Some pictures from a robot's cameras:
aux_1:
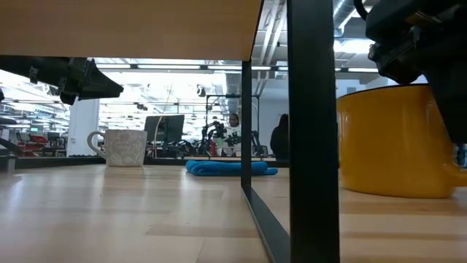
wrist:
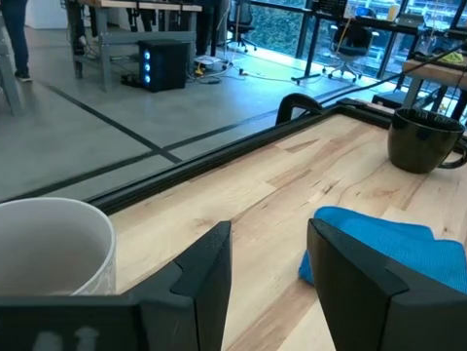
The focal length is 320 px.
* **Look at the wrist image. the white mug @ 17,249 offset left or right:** left by 6.6 inches
